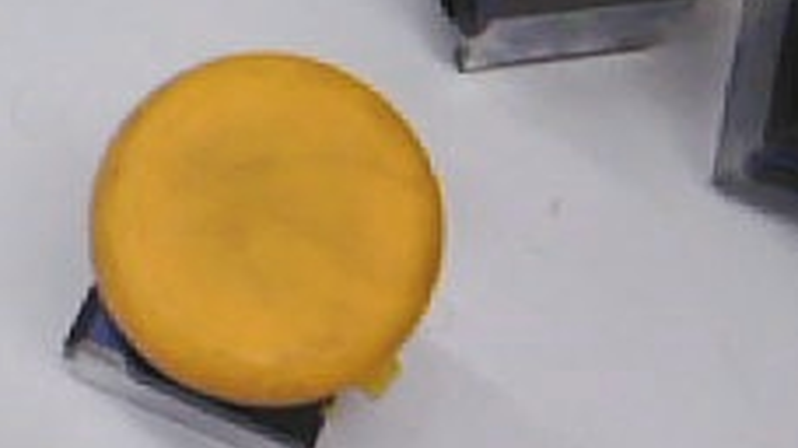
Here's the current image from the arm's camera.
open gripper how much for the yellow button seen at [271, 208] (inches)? Roughly 1.5 in.
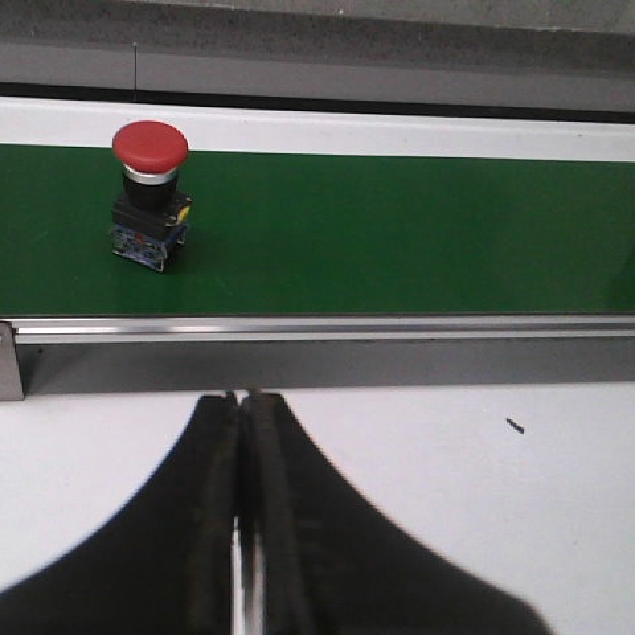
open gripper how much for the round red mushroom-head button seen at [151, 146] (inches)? Roughly 1.4 in.
